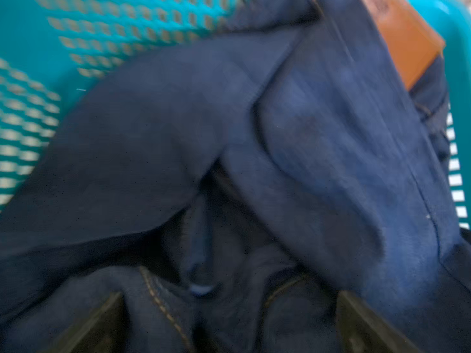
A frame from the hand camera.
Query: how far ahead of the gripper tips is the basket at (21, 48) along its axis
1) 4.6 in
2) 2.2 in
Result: 1
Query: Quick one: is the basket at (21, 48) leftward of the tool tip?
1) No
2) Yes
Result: 2
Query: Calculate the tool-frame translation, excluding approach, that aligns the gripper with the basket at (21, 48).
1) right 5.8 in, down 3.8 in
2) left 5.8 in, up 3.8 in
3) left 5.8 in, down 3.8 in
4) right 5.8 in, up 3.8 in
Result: 2
